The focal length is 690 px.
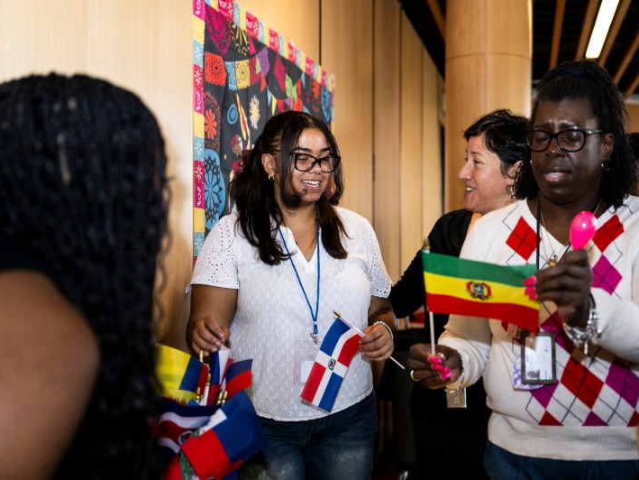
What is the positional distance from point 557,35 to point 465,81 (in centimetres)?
437

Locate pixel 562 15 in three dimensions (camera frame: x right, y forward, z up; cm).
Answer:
(300, 840, 276)

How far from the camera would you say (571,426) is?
5.39 feet

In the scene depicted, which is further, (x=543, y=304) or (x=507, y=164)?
(x=507, y=164)

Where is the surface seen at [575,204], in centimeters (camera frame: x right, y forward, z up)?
(67, 177, 9)

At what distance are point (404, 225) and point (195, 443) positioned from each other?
19.9ft

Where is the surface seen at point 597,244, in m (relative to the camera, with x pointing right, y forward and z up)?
(0.69, 1.69, -0.01)

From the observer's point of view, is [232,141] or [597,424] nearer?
[597,424]

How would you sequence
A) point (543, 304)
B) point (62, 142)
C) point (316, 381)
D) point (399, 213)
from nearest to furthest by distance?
point (62, 142) → point (543, 304) → point (316, 381) → point (399, 213)

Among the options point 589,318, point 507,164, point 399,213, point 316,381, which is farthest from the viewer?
point 399,213

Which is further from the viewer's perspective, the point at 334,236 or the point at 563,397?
the point at 334,236

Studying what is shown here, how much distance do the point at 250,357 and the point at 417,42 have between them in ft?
23.1

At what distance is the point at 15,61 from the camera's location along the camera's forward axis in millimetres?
1713

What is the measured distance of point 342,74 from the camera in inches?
186

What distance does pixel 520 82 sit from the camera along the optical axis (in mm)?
5614

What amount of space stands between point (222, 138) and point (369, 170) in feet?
9.82

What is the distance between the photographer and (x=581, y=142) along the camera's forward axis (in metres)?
1.73

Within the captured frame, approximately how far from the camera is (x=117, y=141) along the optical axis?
1.00 m

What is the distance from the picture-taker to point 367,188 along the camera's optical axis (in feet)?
18.0

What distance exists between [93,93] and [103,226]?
198mm

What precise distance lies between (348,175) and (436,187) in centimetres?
611

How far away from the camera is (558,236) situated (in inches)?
70.5

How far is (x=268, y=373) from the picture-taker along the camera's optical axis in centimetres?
231
